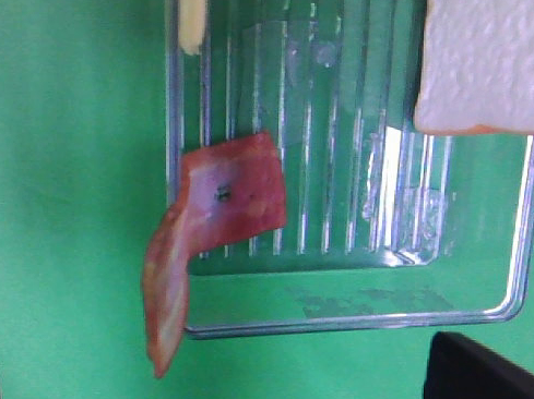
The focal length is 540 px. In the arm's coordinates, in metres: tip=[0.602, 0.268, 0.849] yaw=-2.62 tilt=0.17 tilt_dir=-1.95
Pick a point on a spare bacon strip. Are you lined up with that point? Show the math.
Spare bacon strip: at (209, 214)
Spot straight below the gripper: (189, 301)
Error right in the image: about 0.016 m
Error up in the image: about 0.010 m
Image right, in the arm's axes = (cos(yaw), sin(yaw)) = (cos(-2.62), sin(-2.62)) = (-0.867, -0.498)
Image up, in the arm's axes = (-sin(yaw), cos(yaw)) = (0.498, -0.867)
Move = error right * image right + error up * image up = 0.016 * (-0.867, -0.498) + 0.010 * (0.498, -0.867) = (-0.009, -0.017) m
New position = tip + move = (0.602, 0.268) + (-0.009, -0.017) = (0.593, 0.251) m
Distance to move = sqrt((-0.009)^2 + (-0.017)^2) = 0.019 m
Lined up (within 0.02 m)? 0.019 < 0.02, so yes
